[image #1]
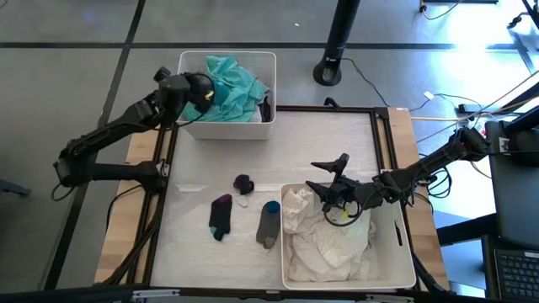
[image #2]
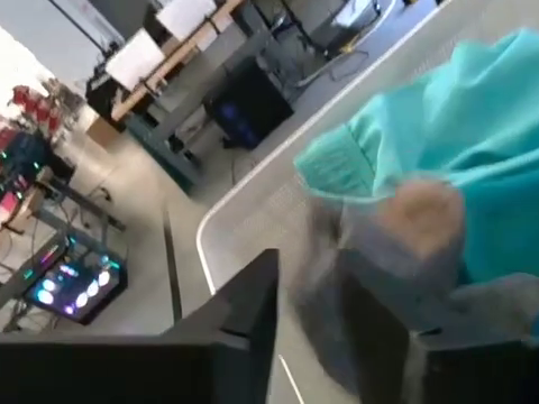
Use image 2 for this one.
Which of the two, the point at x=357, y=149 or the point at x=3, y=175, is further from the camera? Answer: the point at x=3, y=175
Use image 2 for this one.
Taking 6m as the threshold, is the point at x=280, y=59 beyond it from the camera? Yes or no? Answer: no
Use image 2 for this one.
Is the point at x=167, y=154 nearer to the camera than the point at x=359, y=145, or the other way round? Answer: the point at x=359, y=145
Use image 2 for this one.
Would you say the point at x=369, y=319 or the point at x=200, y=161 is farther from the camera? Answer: the point at x=200, y=161
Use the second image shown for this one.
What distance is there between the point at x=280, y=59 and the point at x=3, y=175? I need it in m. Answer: approximately 2.39m
